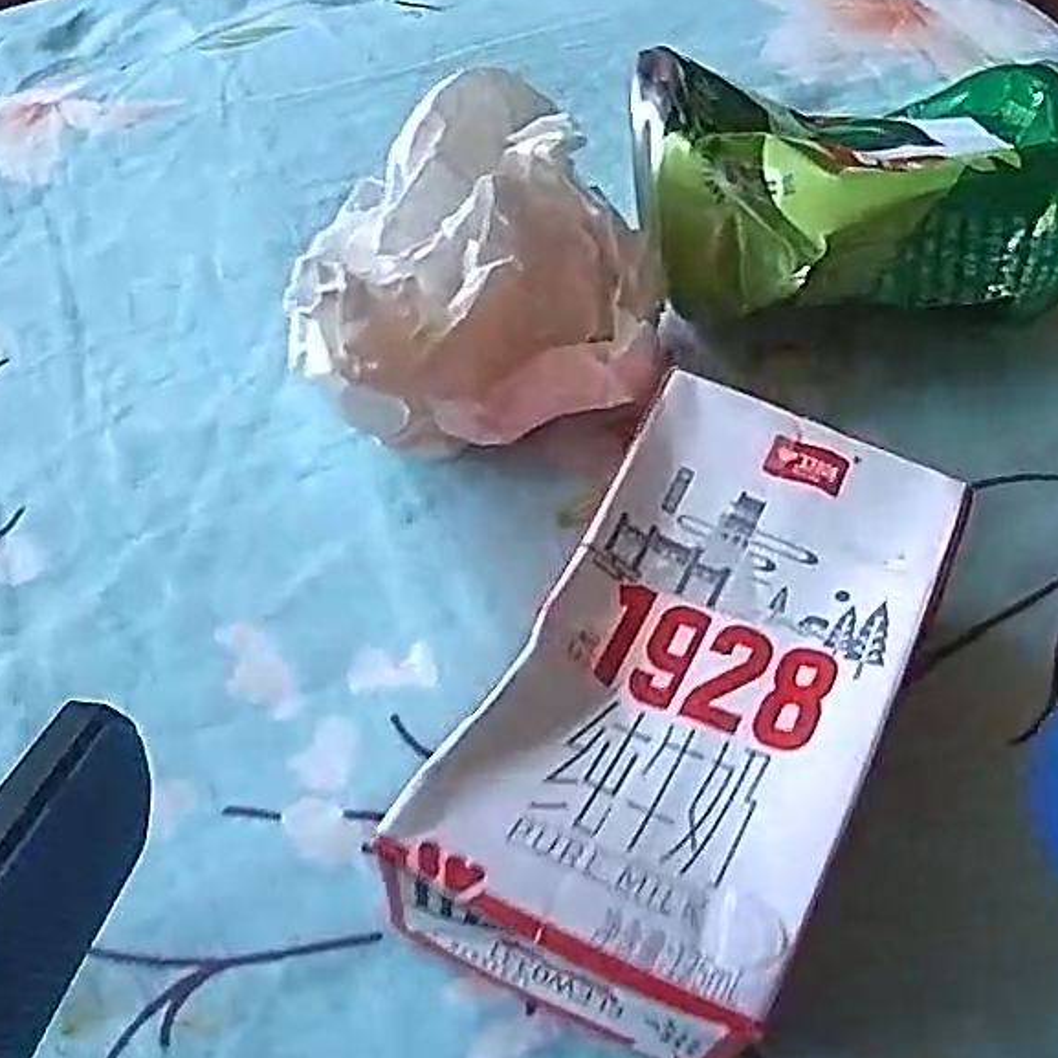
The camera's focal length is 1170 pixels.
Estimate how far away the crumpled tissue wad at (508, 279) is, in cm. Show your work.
Physical span: about 5.5 cm
Edge pixels: (383, 442), (584, 182)
Span in pixels = sqrt((584 - 383)^2 + (442 - 182)^2) = 329 px
Distance = focal length * physical span / span in pixels = 1170 * 5.5 / 329 = 19.6 cm
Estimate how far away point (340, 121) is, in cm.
28.3
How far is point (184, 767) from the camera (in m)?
0.17
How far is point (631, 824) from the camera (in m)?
0.13
